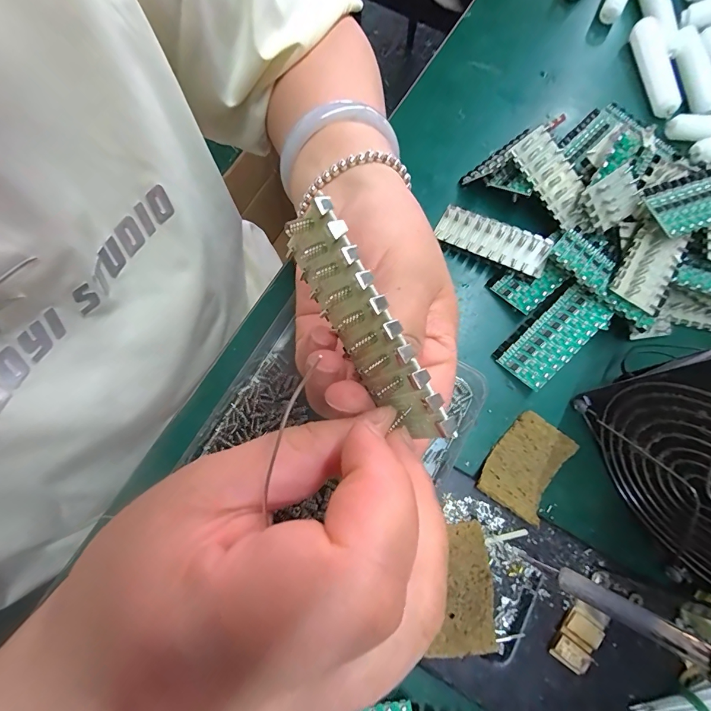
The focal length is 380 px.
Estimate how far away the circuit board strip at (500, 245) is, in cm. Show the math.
Edge pixels: (439, 219), (546, 260)
Actual span ≈ 8.0 cm
Span in the image = √((546 − 439)² + (260 − 219)²) = 115 px
Distance from the camera = focal length × actual span / span in the image = 380 × 8.0 / 115 = 26.4 cm
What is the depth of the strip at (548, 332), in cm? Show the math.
Edge pixels: (516, 378), (597, 299)
Actual span ≈ 7.4 cm
Span in the image = √((597 − 516)² + (378 − 299)²) = 113 px
Distance from the camera = focal length × actual span / span in the image = 380 × 7.4 / 113 = 24.9 cm
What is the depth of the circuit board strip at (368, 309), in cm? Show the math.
Edge pixels: (311, 199), (442, 437)
Actual span ≈ 8.5 cm
Span in the image = √((442 − 311)² + (437 − 199)²) = 272 px
Distance from the camera = focal length × actual span / span in the image = 380 × 8.5 / 272 = 11.9 cm
